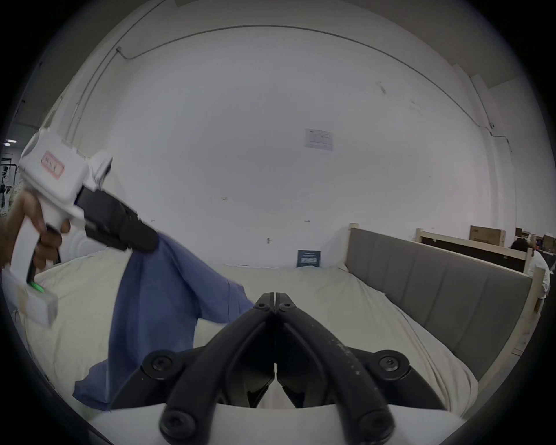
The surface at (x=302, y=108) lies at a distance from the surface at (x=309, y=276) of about 125.8 cm.
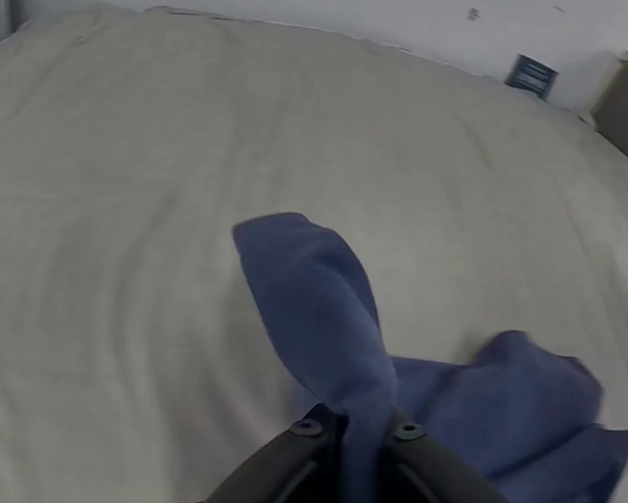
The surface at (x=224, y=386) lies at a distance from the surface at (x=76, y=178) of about 27.9 cm.
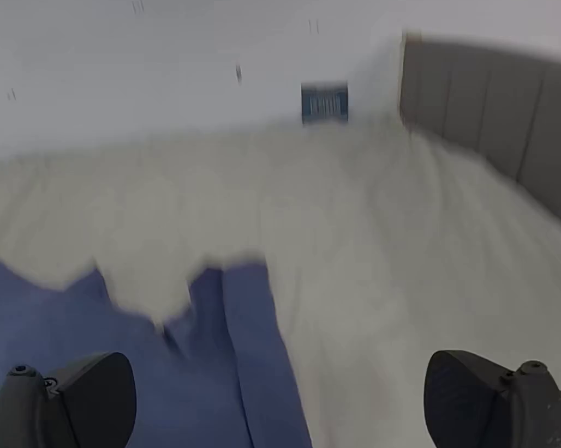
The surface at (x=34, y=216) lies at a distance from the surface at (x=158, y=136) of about 63.0 cm.
